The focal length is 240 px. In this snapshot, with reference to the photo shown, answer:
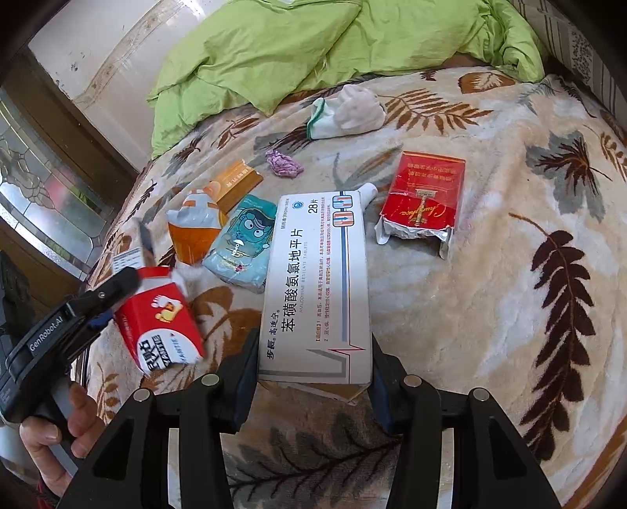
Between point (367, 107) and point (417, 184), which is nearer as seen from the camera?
point (417, 184)

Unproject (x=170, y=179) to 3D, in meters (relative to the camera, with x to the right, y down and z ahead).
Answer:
(-0.306, -0.201, 0.440)

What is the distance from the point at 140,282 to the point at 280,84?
0.426 metres

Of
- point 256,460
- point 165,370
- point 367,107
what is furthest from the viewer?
point 367,107

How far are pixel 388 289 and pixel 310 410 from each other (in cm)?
8.7

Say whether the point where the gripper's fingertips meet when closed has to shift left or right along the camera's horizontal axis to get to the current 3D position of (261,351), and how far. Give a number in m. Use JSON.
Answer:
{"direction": "left", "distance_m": 0.023}

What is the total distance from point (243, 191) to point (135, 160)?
1.068 meters

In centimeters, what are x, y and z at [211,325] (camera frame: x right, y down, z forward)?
(-8.2, 4.6, 18.5)

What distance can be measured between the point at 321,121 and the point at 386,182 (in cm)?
12.7

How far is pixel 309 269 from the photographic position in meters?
0.116

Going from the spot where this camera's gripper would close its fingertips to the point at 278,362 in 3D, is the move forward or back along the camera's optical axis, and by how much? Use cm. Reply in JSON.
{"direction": "back", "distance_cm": 3.2}

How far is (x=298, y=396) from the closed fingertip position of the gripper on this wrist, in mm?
39

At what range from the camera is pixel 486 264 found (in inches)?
4.84

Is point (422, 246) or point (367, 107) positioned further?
point (367, 107)

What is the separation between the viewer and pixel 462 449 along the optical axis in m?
0.049

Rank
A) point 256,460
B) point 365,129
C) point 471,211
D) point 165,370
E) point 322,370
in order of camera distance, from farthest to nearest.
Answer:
point 365,129 > point 165,370 > point 471,211 > point 256,460 > point 322,370

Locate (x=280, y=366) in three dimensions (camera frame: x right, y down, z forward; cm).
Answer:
(-1.2, 4.1, 9.6)

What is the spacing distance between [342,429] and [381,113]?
0.289m

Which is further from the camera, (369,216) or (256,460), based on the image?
(369,216)

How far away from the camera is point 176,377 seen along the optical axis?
16.9 centimetres

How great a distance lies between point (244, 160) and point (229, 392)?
324 millimetres

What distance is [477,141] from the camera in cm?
17.4

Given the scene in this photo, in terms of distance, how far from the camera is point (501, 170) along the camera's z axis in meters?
0.138

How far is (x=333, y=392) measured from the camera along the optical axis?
92mm

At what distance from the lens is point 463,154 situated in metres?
0.174

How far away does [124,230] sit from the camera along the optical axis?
1.383ft

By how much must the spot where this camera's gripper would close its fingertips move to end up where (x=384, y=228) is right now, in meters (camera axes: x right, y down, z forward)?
(0.051, -0.066, 0.032)
